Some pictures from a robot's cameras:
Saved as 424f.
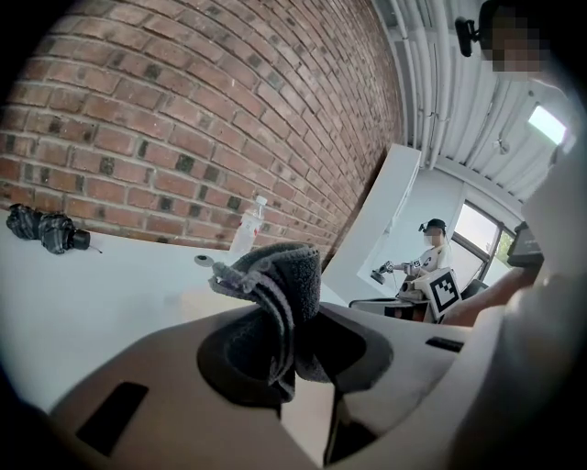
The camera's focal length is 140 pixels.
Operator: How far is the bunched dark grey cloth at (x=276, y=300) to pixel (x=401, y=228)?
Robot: 2.365 m
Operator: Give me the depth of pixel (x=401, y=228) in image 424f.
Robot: 1.766 m
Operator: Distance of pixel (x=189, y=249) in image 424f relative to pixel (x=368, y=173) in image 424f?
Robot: 1.282 m
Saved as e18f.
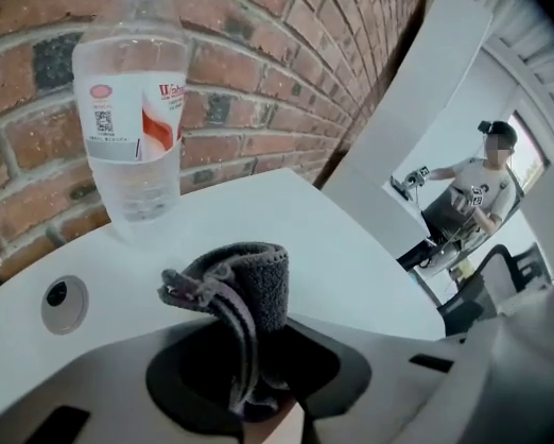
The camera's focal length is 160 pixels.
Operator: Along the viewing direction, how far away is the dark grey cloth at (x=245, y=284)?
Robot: 0.076 m
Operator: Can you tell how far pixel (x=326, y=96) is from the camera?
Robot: 0.381 m
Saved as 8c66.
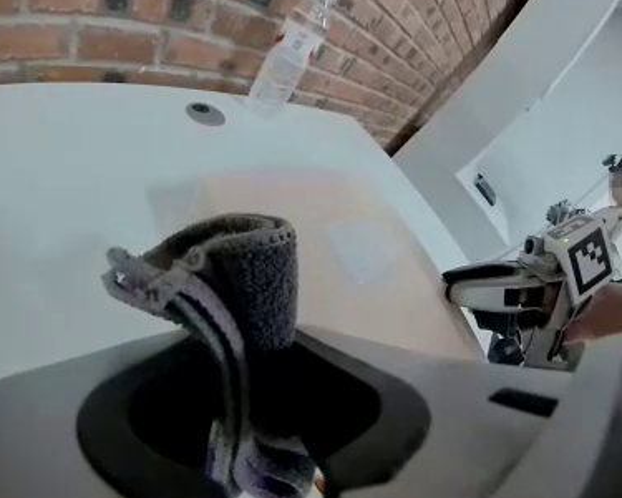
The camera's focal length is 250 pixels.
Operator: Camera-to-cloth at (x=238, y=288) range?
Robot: 0.075 m
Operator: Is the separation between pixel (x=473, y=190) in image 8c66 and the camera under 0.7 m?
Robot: nope
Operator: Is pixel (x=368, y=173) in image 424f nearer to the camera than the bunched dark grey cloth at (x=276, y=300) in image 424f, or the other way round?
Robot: the bunched dark grey cloth at (x=276, y=300) in image 424f
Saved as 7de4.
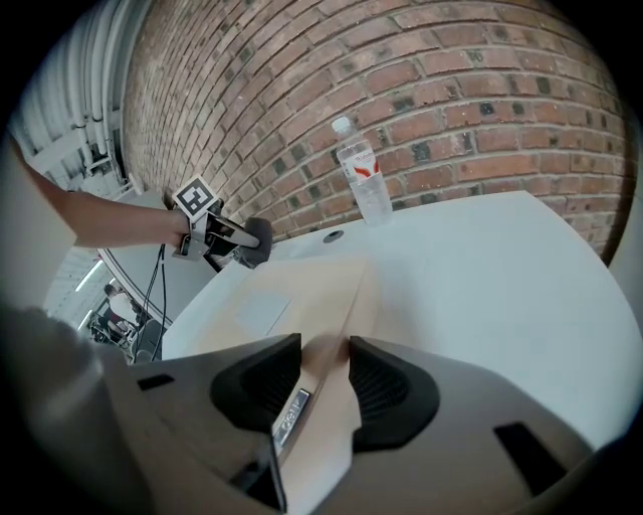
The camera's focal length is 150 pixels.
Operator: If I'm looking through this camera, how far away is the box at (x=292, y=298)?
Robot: 0.149 m
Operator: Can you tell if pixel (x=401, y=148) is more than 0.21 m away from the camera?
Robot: yep
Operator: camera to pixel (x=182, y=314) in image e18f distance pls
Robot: 0.115 m
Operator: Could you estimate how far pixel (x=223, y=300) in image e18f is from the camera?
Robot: 0.071 m
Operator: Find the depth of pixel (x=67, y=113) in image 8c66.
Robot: 0.163 m
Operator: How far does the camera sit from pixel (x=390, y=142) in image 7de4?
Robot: 0.267 m
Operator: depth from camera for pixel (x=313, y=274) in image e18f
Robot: 0.213 m
